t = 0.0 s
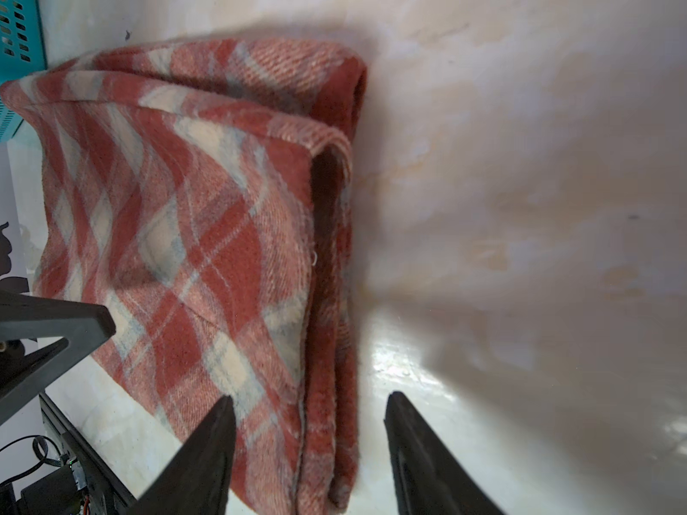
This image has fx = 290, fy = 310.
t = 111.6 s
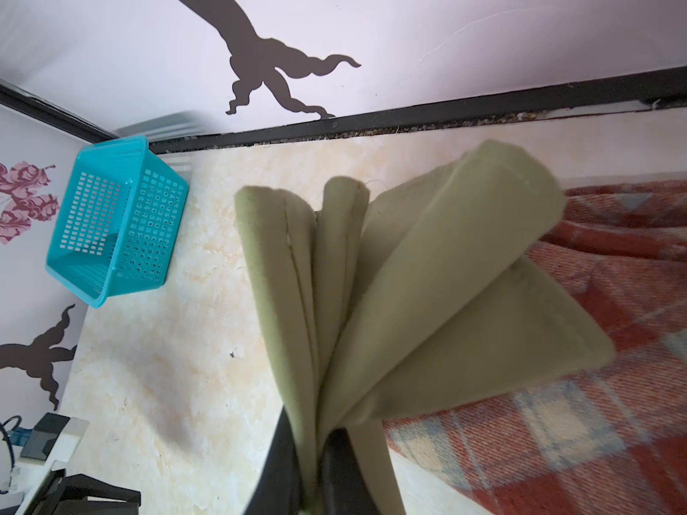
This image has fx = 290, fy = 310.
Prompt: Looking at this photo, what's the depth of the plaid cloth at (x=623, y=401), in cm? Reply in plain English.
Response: The depth at the plaid cloth at (x=623, y=401) is 19.6cm.

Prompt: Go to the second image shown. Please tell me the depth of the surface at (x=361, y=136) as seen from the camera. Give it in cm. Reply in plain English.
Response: The surface at (x=361, y=136) has a depth from the camera of 34.5cm.

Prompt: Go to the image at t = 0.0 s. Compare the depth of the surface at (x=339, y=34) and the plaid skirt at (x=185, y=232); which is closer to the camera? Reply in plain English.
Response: Of the surface at (x=339, y=34) and the plaid skirt at (x=185, y=232), the camera is closer to the surface at (x=339, y=34).

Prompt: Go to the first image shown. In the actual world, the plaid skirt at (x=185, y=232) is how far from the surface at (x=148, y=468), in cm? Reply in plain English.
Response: The 3D distance between the plaid skirt at (x=185, y=232) and the surface at (x=148, y=468) comes to 27.4cm.

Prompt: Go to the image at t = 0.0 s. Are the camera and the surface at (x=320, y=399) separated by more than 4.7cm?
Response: Yes.

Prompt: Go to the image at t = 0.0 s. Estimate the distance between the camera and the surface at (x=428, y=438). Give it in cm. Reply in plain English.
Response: The distance from the camera to the surface at (x=428, y=438) is 7.6cm.

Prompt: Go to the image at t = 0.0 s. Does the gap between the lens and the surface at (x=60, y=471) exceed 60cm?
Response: No.

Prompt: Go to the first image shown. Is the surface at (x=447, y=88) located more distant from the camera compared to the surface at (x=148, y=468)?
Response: No.

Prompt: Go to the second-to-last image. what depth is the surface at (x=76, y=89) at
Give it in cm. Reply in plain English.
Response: The estimated depth of the surface at (x=76, y=89) from the camera is 18.0cm.

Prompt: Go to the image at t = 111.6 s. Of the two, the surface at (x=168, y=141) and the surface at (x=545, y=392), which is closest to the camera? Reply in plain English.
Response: Comparing how far the surface at (x=168, y=141) and the surface at (x=545, y=392) are from the camera, the nearer is the surface at (x=545, y=392).

